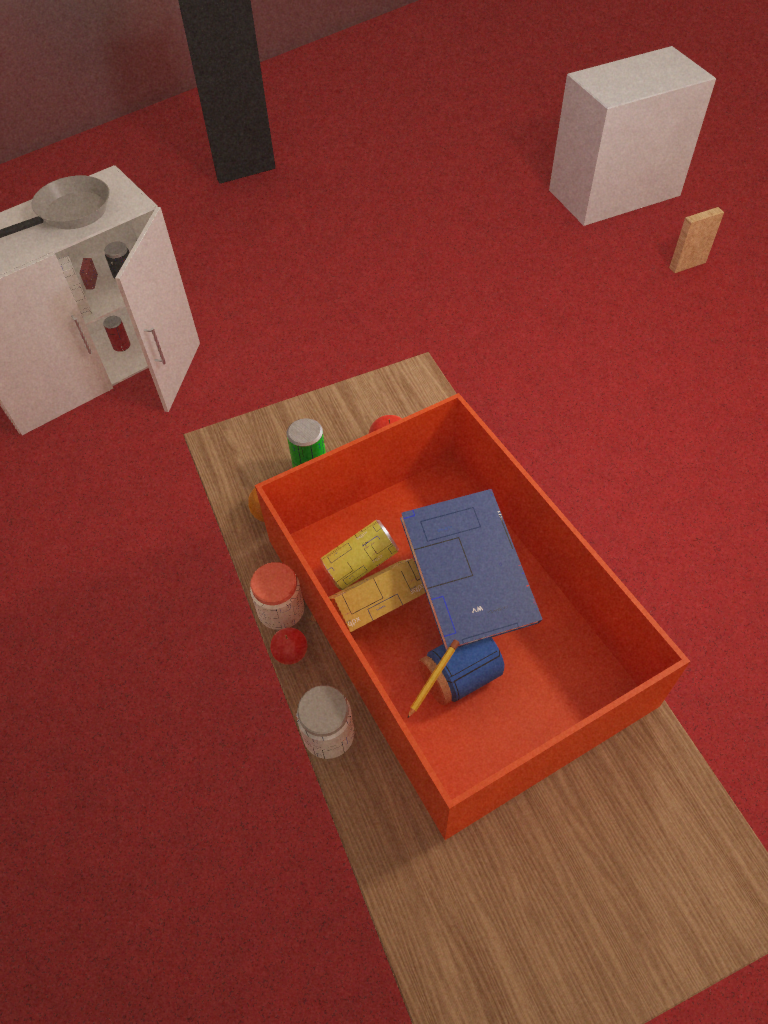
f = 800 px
straight-line distance the book near (469, 569) to the can near (359, 555)	0.19m
the can near (359, 555) observed depth	1.33m
distance from camera to the jar near (462, 669)	1.22m
the surface at (457, 567) z-depth	1.26m
